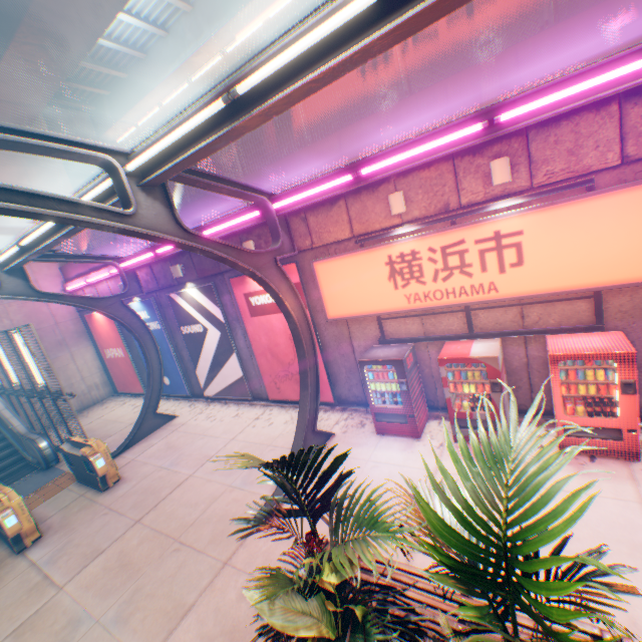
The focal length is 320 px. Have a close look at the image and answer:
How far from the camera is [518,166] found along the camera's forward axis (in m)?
5.76

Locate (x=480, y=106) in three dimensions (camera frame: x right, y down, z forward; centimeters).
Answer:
(289, -386, 579)

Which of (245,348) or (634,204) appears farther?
(245,348)

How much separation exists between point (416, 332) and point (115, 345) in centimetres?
1450

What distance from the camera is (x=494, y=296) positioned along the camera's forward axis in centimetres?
643

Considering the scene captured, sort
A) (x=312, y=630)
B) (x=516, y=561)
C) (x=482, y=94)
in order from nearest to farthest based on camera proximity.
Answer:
(x=516, y=561), (x=312, y=630), (x=482, y=94)

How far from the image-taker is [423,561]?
4.81 metres

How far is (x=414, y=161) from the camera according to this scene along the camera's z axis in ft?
18.7

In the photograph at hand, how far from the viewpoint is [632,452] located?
5.46 meters

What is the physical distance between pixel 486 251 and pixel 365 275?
2.59 m

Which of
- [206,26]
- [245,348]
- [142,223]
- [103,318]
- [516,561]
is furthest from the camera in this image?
[103,318]

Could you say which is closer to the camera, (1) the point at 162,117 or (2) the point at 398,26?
(2) the point at 398,26

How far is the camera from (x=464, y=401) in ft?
22.2

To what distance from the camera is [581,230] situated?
17.8 ft

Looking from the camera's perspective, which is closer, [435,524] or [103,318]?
[435,524]

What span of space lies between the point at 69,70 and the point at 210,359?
12720 mm

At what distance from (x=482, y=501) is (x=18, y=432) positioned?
15.5m

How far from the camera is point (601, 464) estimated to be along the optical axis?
18.3 feet

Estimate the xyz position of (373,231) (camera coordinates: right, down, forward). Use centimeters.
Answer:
(123, -209, 747)

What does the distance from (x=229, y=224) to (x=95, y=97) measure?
1656 centimetres

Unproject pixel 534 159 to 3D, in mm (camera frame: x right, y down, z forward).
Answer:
(3738, -2823, 5629)

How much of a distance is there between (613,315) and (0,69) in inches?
793

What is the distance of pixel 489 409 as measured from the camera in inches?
258
